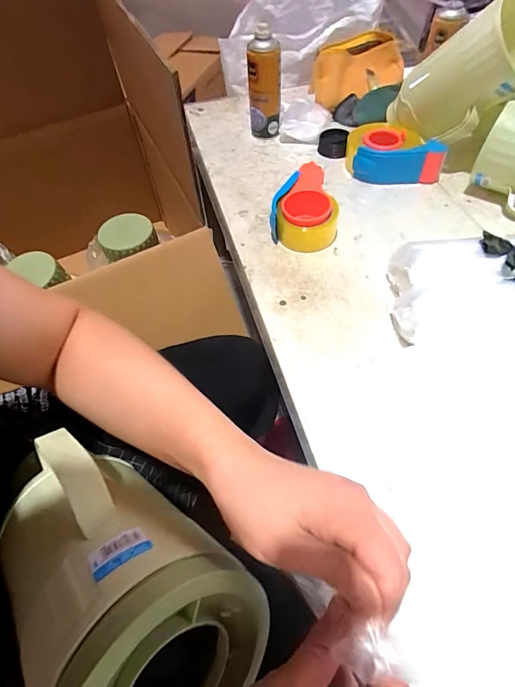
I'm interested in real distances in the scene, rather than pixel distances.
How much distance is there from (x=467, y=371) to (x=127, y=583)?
1.399ft

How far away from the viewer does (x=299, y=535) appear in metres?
0.21

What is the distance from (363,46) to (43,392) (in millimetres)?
960

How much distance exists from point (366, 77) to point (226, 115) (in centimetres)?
32.8

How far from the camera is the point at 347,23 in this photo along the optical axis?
0.92m

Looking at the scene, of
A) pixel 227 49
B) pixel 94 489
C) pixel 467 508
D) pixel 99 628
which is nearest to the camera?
pixel 99 628

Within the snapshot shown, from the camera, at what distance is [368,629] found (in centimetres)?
20.1

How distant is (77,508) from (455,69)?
80.8cm

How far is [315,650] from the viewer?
0.21 m

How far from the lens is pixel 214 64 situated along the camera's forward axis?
1.82 metres

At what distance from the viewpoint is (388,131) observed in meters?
0.73

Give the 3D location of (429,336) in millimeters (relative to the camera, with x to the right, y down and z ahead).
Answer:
(216, -8, 471)

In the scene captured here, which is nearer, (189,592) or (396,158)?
(189,592)

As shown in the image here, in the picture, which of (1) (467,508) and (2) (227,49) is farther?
(2) (227,49)

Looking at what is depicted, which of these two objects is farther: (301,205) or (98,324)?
(301,205)

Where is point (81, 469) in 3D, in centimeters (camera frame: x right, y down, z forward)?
(-12.4, 8.9, 26.8)

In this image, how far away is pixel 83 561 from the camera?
23.3 cm

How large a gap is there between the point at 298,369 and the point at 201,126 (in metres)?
0.69

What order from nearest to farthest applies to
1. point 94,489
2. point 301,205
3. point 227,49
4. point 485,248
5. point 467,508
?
1. point 94,489
2. point 467,508
3. point 485,248
4. point 301,205
5. point 227,49

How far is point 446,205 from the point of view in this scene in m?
0.66

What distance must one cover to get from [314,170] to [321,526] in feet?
1.94

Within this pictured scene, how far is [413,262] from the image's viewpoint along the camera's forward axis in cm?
51.3

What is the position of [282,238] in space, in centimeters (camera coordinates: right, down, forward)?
(4.2, -17.3, 62.5)
